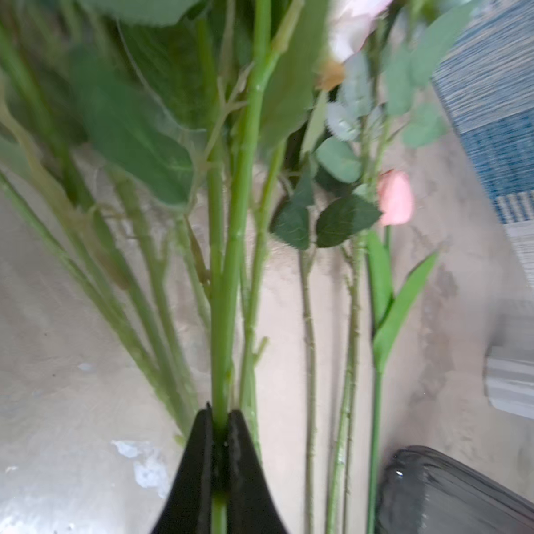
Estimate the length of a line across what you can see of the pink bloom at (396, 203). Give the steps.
True span ≈ 4.1 cm
Edges: (393, 170), (398, 224)
Span in the image = √((398 - 393)² + (224 - 170)²) = 54 px
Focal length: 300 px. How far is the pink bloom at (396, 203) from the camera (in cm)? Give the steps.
Depth = focal length × true span / span in the image = 300 × 4.1 / 54 = 22.8 cm
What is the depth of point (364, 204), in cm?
19.5
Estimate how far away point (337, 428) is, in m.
0.227
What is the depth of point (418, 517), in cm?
22.5
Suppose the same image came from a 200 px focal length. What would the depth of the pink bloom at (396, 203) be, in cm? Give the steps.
Depth = focal length × true span / span in the image = 200 × 4.1 / 54 = 15.2 cm
